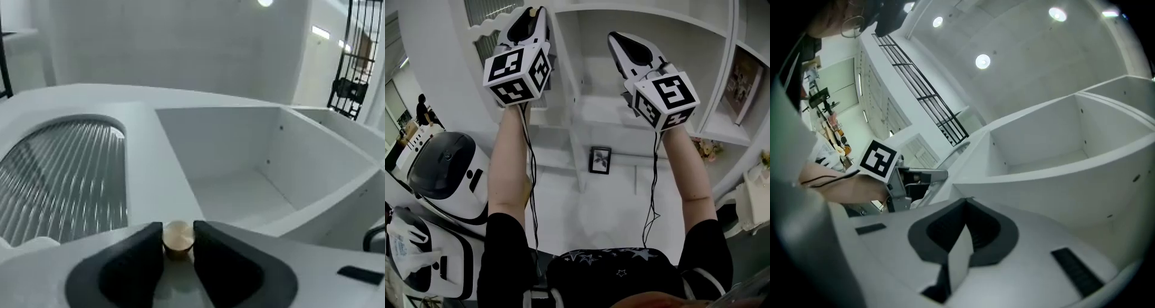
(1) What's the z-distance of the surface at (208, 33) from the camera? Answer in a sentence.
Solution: That's 12.9 feet.
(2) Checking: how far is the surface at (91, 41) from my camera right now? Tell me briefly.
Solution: Depth: 10.3 feet.
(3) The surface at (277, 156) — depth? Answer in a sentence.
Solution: It's 1.7 feet away.
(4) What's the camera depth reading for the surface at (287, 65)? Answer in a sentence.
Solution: The camera is 14.7 feet from the surface at (287, 65).
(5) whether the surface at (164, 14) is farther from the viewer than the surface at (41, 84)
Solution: Yes.
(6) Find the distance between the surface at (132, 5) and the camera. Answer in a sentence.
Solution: It's about 9.7 feet away.
